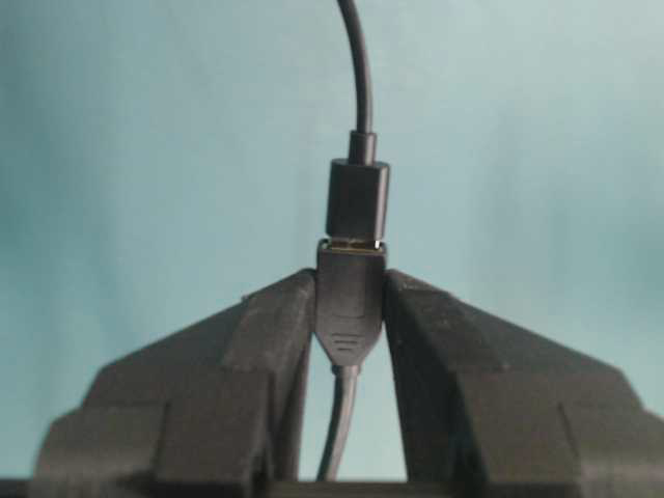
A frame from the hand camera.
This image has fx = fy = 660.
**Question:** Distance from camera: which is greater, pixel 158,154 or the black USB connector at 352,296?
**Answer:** It would be pixel 158,154.

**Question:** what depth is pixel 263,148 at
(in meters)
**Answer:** Looks like 0.219 meters.

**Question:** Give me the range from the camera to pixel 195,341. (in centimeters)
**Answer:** Around 9.2 centimeters.

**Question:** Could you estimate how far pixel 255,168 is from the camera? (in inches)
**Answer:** 8.6 inches or so.

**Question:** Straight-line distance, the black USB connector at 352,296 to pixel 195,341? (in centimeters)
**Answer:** 7.0 centimeters or so.

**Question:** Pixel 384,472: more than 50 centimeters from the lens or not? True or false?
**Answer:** False

